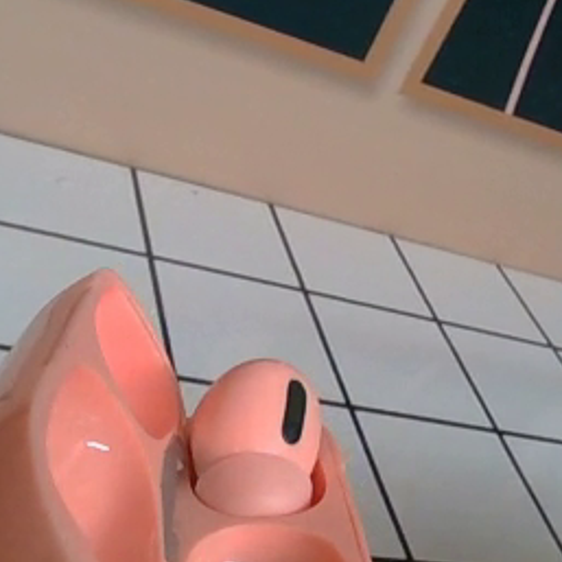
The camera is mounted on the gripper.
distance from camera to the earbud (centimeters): 9.1
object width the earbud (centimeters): 1.5
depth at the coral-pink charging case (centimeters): 6.3
